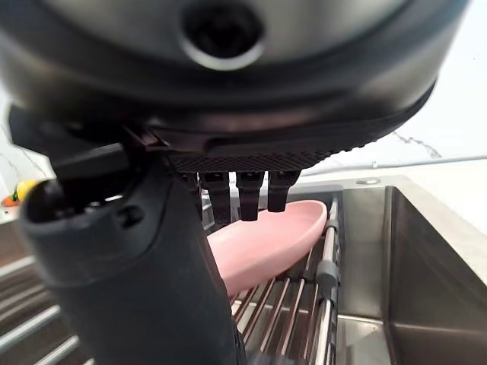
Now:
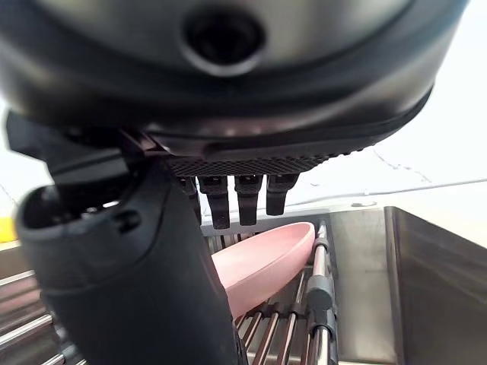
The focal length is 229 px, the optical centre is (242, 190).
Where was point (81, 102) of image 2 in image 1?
on the gripper
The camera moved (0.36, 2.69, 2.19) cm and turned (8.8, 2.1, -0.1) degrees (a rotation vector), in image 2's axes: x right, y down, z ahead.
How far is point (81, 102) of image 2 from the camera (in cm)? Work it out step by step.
In image 1: it moves with the camera, so can't triangulate
Depth by eye ~ 5.2 cm
